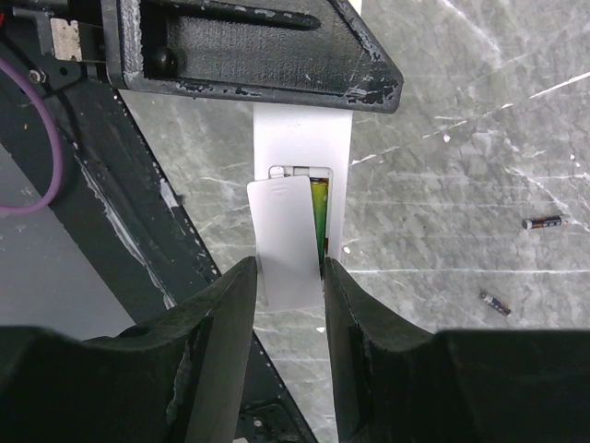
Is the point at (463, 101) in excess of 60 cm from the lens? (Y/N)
N.

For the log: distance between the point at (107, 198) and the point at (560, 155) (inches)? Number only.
16.9

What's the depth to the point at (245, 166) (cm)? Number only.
33.9

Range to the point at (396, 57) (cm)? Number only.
30.0

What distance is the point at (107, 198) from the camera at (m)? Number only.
0.349

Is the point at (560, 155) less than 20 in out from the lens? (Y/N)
Y.

